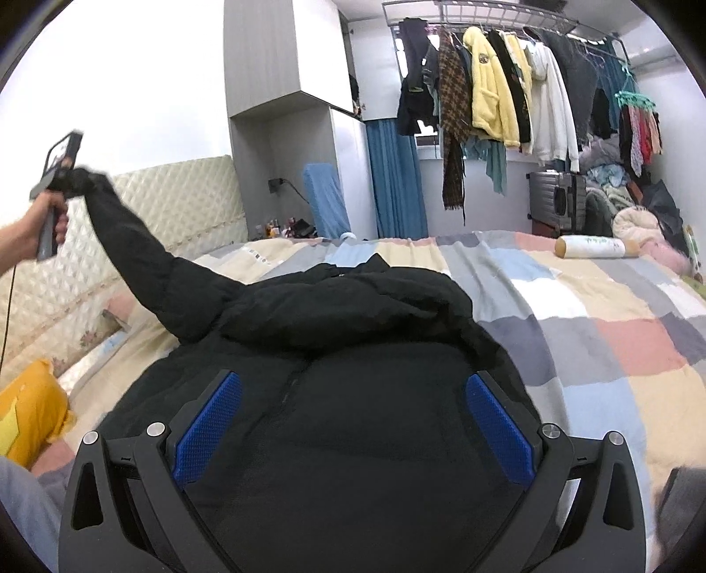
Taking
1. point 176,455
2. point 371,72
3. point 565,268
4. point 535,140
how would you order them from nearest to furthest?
point 176,455, point 565,268, point 535,140, point 371,72

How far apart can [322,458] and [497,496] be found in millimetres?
156

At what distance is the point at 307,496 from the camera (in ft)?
0.55

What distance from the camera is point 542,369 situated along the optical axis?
0.951ft

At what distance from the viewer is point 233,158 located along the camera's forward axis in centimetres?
118.2

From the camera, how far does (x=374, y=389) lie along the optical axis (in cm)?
29.0

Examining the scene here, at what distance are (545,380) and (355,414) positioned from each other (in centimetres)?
24.7

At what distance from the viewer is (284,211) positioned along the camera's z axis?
1620 mm

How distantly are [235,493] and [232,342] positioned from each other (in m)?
0.29

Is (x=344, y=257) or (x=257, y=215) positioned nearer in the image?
(x=344, y=257)

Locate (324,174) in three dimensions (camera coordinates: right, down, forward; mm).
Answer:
(-129, -596, 1256)

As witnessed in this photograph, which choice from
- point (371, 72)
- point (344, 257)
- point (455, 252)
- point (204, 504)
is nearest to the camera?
point (204, 504)

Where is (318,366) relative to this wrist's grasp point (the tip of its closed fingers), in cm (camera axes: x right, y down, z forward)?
(-4.2, 5.8, 21.4)

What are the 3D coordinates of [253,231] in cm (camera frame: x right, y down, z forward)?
(-52.7, -34.1, 139.0)

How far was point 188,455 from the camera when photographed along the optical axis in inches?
2.45

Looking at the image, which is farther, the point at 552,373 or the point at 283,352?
the point at 283,352

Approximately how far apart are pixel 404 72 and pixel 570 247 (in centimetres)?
188.3

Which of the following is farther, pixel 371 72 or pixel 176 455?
pixel 371 72

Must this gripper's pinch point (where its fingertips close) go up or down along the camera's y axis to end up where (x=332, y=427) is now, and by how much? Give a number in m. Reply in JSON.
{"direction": "down", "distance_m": 0.093}

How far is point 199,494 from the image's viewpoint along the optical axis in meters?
0.16

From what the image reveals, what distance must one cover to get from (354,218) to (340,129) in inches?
23.06

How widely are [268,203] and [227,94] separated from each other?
717 millimetres

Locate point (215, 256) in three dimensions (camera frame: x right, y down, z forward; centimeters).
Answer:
(-47.3, -13.0, 85.9)

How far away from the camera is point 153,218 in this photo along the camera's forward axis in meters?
0.78

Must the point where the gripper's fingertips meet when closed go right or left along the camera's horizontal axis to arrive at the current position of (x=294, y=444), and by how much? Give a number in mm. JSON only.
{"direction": "left", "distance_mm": 52}

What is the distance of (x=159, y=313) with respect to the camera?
1.280 ft

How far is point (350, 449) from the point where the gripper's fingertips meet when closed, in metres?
0.13
